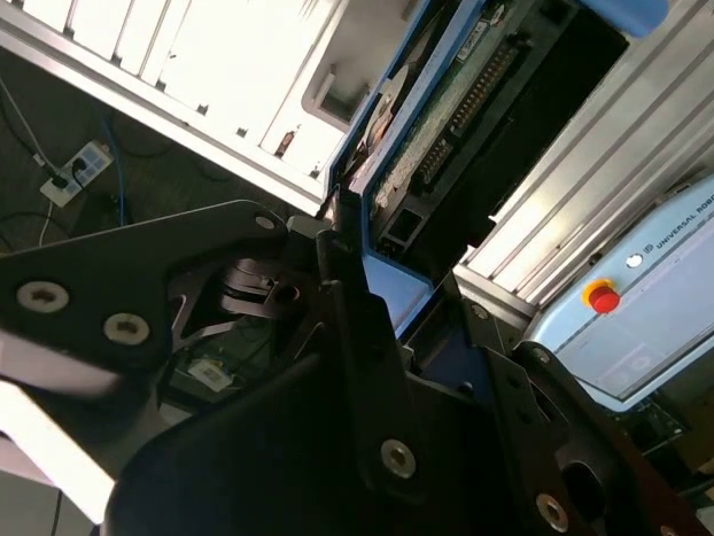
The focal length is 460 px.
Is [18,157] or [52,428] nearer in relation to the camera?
[52,428]

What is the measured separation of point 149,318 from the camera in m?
0.075

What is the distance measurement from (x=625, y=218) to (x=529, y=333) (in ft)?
0.544

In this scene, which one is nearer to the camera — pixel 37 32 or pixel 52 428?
pixel 52 428

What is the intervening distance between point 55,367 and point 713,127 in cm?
57.4

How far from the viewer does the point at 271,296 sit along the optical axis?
11.3cm

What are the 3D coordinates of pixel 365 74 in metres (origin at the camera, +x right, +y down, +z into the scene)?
(0.008, -0.170, 0.396)

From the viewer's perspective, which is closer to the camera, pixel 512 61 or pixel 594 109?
pixel 512 61

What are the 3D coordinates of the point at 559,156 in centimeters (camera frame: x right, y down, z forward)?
(20.4, -11.2, 45.6)

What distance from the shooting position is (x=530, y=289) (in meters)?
0.547

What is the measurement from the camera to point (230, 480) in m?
0.061

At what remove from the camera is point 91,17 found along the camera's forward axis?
369mm

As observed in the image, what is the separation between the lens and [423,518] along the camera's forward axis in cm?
6.7

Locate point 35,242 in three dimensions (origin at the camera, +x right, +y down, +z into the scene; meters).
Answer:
(-0.991, -0.078, 1.381)

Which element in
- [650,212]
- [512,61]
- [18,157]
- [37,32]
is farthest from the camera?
[18,157]

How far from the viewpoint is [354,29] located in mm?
377

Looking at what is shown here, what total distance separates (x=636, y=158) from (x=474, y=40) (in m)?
0.430

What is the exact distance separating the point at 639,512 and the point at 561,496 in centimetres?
2.3

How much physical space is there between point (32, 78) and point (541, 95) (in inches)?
55.69

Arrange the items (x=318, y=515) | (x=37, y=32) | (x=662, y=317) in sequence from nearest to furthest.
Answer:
(x=318, y=515), (x=37, y=32), (x=662, y=317)

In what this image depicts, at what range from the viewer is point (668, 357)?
1.873 feet

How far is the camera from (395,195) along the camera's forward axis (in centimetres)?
13.1

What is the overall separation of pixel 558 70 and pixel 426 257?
5.7 centimetres
